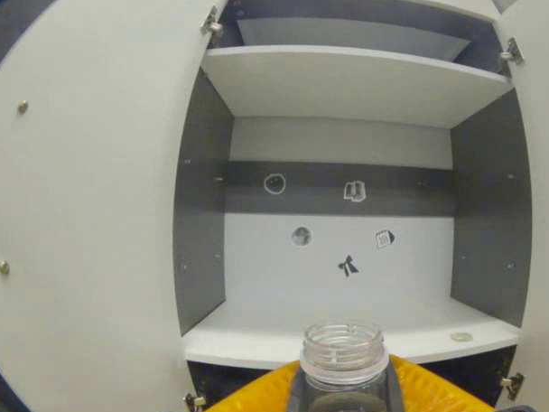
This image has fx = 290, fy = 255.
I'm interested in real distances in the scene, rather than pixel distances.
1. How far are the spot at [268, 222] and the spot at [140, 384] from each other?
Straight line: 45.6 centimetres.
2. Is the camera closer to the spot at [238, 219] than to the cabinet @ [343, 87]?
Nope.
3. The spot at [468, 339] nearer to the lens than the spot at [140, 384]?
Nope.
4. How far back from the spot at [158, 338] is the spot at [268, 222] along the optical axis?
Close to 34.7 centimetres.
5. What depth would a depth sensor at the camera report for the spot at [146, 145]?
Estimated at 27.9 centimetres.
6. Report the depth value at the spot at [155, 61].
25.8 centimetres or so.
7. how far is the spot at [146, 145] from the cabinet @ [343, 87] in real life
I'd say 35.5 centimetres.
